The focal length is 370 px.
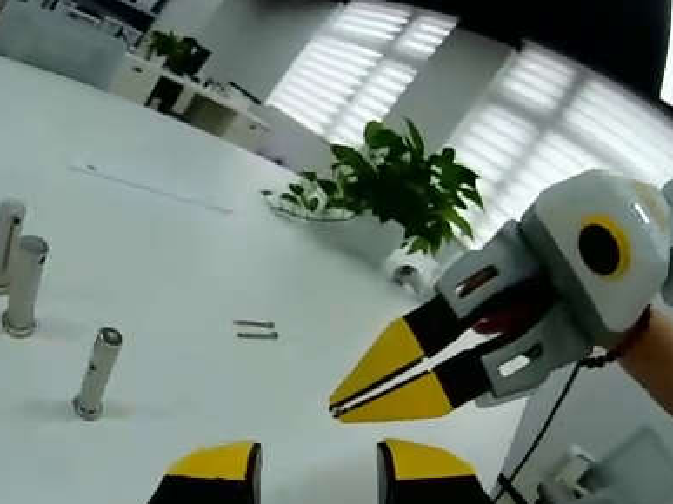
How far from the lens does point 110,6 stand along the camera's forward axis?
3227mm

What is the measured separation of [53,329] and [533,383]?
282 millimetres

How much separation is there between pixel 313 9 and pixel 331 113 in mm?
1951

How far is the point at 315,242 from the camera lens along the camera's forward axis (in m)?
0.783

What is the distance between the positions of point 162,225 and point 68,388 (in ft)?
0.908

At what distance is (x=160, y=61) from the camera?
8.876 ft

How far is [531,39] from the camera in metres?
2.381

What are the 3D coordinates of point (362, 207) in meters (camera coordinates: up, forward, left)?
(0.102, 0.842, -0.060)

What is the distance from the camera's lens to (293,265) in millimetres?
576

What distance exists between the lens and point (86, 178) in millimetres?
376

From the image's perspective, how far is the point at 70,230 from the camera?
28.1 centimetres

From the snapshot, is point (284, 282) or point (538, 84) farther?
point (538, 84)

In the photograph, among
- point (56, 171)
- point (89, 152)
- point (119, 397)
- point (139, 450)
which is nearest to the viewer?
point (139, 450)

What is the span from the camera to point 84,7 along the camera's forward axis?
118.37 inches

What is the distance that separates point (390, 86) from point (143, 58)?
226.6 cm

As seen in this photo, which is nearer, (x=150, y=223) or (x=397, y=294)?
(x=150, y=223)

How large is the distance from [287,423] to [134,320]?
0.479 ft

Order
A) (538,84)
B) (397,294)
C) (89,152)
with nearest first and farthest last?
(89,152)
(397,294)
(538,84)

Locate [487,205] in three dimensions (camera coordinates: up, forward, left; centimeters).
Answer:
(33.6, 242.3, -106.2)

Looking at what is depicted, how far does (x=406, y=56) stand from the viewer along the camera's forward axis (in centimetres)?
312.5

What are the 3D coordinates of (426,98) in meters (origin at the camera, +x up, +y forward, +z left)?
(1.297, 2.840, -0.766)

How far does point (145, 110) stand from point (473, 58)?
2.758 meters

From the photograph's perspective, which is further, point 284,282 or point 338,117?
point 338,117
